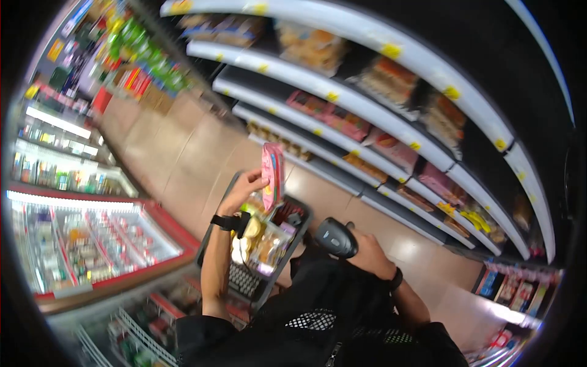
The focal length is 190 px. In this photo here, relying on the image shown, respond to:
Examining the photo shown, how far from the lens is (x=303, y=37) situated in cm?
30.2

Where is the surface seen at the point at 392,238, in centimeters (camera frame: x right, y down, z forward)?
(80.6, 51.5, 135.0)

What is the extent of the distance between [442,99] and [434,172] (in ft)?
0.908

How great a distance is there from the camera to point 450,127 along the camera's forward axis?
31.7 centimetres

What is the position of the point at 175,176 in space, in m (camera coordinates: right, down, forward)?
(-1.146, 0.000, 1.543)

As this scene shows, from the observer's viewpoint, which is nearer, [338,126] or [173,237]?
[338,126]

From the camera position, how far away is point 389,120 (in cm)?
38.4

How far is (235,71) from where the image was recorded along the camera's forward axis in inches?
26.06

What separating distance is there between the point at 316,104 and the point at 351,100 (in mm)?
224

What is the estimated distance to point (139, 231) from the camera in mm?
1103

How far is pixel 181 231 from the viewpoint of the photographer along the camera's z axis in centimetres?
139.8

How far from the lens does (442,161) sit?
0.363 metres

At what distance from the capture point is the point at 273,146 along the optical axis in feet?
1.367

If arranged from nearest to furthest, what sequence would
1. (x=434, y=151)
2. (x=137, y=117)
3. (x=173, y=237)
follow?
(x=434, y=151) → (x=173, y=237) → (x=137, y=117)

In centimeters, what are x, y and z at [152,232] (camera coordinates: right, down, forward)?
(-114.4, 44.5, 113.9)

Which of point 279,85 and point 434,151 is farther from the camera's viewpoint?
point 279,85

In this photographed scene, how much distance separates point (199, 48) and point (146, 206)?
145.9 centimetres

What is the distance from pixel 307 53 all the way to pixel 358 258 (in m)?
0.447

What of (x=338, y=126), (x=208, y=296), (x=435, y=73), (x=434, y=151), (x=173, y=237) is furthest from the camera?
(x=173, y=237)

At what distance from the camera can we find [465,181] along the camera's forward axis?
347 millimetres

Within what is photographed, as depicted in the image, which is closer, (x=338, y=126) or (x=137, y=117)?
(x=338, y=126)

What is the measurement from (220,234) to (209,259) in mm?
66

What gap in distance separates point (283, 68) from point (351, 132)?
0.291m
